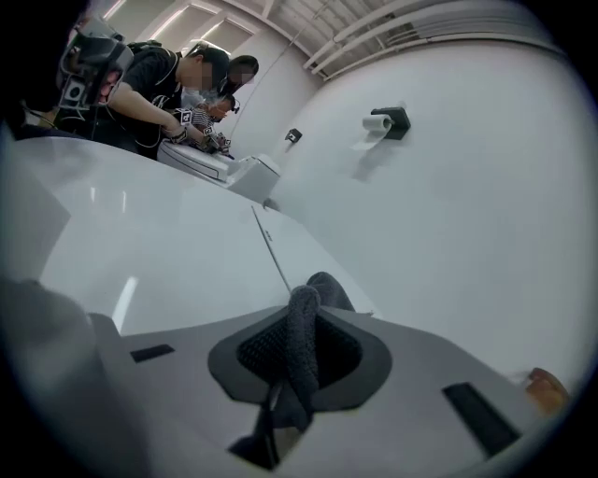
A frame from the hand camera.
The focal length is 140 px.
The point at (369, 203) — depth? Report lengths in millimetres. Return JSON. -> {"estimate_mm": 470}
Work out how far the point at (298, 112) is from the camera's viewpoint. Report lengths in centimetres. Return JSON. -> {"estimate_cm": 193.6}
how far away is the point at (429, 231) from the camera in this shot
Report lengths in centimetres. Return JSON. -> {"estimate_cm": 30.2}
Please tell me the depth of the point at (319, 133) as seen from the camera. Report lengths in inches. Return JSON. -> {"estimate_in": 40.2}
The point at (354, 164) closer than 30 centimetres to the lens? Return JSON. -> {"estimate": false}
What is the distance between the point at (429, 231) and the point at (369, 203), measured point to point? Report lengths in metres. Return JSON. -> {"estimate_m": 0.220}
